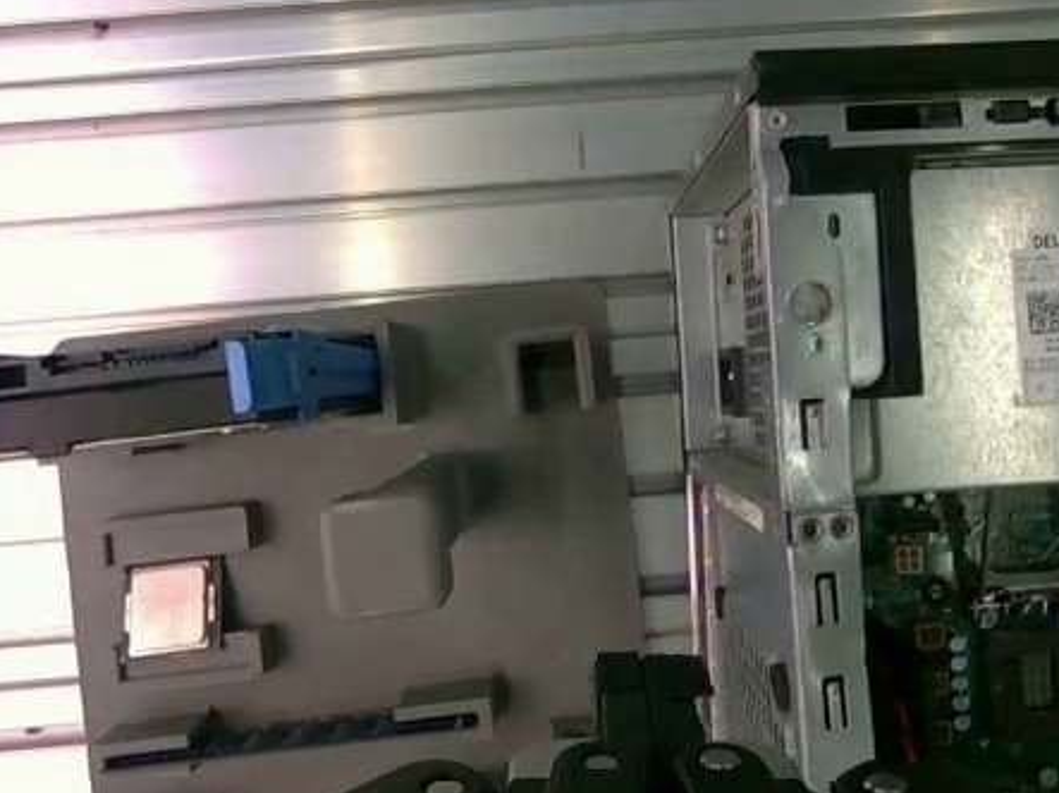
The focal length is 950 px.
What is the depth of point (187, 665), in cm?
35.5
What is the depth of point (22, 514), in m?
0.372
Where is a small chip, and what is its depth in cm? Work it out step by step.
Location: (170, 598)
Opposite edges: (125, 613), (216, 603)
Span in the image = √((216 - 125)² + (613 - 603)²) = 92 px
True span ≈ 3.4 cm
Distance = focal length × true span / span in the image = 950 × 3.4 / 92 = 35.1 cm
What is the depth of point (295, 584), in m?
0.366
